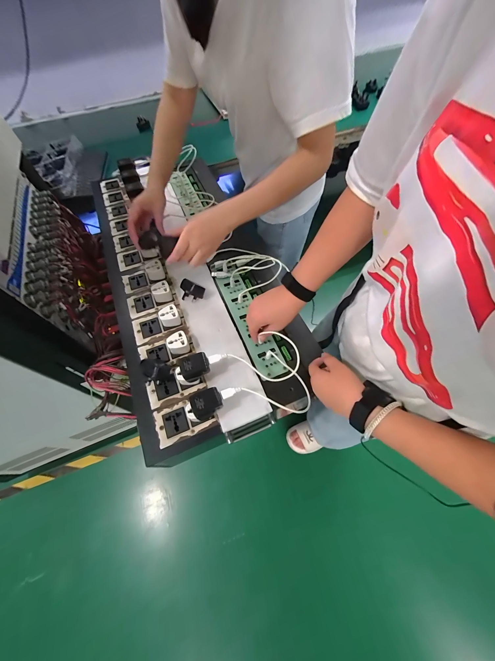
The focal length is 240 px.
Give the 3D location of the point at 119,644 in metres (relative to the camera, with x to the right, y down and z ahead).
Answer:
(-0.463, 1.133, 0.877)

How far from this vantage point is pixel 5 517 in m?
1.083

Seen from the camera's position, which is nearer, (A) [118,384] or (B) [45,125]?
(A) [118,384]

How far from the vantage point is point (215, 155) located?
890mm

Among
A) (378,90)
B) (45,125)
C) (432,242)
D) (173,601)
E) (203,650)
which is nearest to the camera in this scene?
(432,242)

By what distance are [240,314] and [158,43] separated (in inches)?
64.54

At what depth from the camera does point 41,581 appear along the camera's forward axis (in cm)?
101.2

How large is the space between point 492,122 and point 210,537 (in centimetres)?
142.6

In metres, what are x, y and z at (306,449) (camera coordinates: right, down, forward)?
(0.257, 0.516, 1.058)

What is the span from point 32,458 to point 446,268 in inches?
51.32

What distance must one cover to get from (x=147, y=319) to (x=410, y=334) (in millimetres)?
485

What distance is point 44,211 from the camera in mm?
663

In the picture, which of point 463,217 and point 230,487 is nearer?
point 463,217

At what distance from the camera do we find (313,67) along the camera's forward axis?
13.69 inches

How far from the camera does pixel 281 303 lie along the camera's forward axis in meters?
0.421

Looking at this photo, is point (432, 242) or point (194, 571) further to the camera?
point (194, 571)

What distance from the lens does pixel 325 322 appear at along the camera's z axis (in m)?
0.714

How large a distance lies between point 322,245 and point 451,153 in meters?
0.208

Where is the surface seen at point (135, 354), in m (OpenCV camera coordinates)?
(-0.262, 0.055, 0.567)

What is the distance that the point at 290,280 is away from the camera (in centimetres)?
41.1

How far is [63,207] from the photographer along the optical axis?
737 millimetres

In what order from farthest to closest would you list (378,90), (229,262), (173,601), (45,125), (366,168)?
(45,125), (378,90), (173,601), (229,262), (366,168)

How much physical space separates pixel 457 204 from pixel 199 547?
1.387 metres
